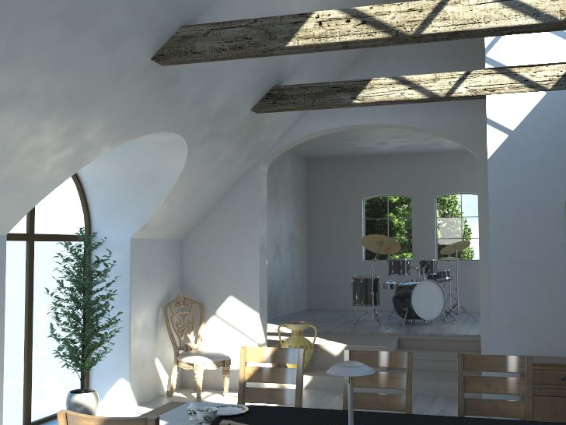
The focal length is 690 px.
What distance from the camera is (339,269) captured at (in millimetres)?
13269

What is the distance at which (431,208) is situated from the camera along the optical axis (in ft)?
41.8

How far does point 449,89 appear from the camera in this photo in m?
6.41

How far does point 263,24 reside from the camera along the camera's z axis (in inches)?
193

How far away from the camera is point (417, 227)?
12.8 metres

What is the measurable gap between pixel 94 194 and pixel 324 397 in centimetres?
340

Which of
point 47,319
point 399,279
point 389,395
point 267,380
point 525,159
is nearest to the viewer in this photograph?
point 389,395

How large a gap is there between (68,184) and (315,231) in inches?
266

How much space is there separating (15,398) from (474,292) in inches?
328

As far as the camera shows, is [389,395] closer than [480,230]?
Yes

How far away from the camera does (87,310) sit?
6.79 metres

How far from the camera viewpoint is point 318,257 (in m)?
13.4

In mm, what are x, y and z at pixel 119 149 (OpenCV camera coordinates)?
(-1624, -624, 6970)

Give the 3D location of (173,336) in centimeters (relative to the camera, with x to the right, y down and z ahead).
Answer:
(-126, 143, 807)

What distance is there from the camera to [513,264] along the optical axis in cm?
613

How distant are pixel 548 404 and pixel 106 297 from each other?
4.19m

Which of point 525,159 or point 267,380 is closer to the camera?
point 267,380

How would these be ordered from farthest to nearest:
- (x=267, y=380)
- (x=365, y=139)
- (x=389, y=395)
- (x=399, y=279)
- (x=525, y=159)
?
(x=399, y=279), (x=365, y=139), (x=525, y=159), (x=267, y=380), (x=389, y=395)

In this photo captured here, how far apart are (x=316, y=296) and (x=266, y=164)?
17.9 feet

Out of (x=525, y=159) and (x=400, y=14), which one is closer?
(x=400, y=14)

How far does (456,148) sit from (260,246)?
529cm

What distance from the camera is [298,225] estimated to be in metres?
13.0

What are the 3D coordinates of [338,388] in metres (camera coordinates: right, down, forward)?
(0.66, 2.08, 8.17)
